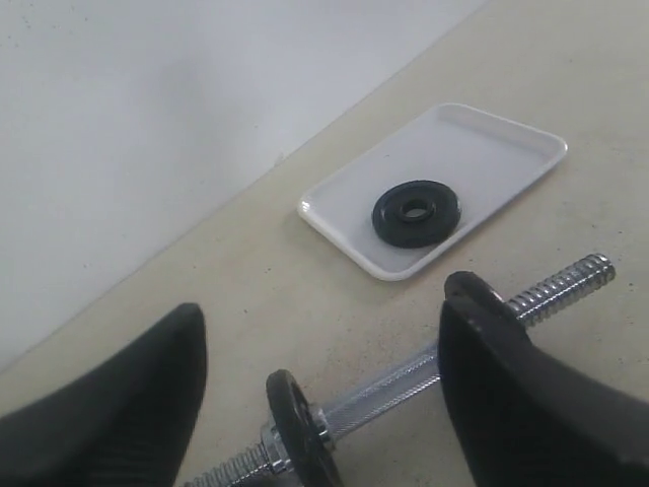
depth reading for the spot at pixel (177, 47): 55.0 centimetres
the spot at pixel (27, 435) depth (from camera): 6.9 centimetres
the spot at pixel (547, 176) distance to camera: 52.8 centimetres
